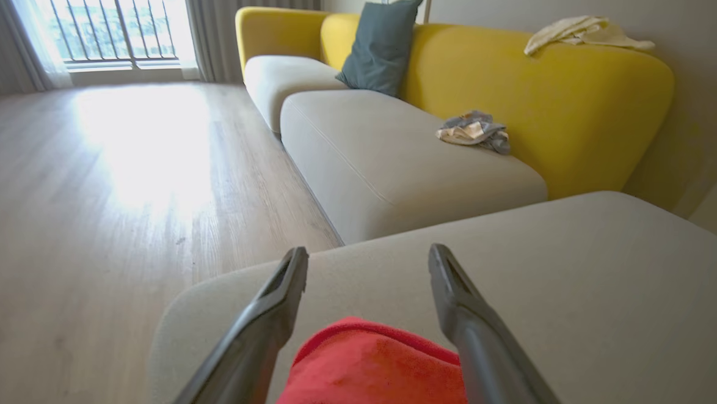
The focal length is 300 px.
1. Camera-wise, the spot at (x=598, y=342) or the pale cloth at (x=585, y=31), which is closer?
spot at (x=598, y=342)
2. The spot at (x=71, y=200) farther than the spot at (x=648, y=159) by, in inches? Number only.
13.7
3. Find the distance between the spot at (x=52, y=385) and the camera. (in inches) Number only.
23.9
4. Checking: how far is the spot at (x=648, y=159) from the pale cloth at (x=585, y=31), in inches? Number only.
15.7
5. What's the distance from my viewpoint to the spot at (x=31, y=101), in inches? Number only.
84.3
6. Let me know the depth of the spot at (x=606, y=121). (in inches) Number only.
28.5
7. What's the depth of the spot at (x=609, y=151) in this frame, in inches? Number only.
30.0
